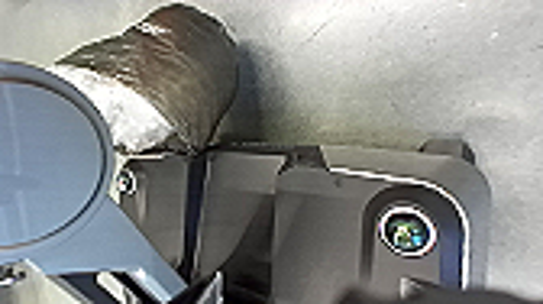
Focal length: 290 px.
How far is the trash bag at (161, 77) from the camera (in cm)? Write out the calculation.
True size ≈ 23.5 cm
Opposite edges: (126, 34), (210, 136)
Size in the image = √((210 − 126)² + (136 − 34)²) = 132 px
Distance from the camera = focal length × true size ÷ size in the image = 290 × 23.5 ÷ 132 = 51.6 cm
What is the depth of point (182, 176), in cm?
53.2
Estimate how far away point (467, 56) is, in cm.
49.5
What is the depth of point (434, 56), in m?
0.521
